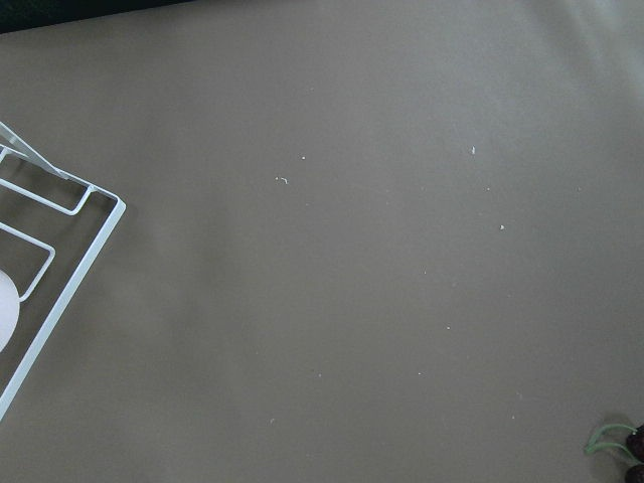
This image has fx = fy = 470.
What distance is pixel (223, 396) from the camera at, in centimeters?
33.6 cm
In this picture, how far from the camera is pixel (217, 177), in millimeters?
382 mm
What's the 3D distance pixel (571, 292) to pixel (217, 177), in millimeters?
298 mm
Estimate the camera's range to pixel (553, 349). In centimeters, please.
36.0 cm
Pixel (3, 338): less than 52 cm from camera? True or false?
true
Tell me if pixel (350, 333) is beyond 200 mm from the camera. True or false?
true
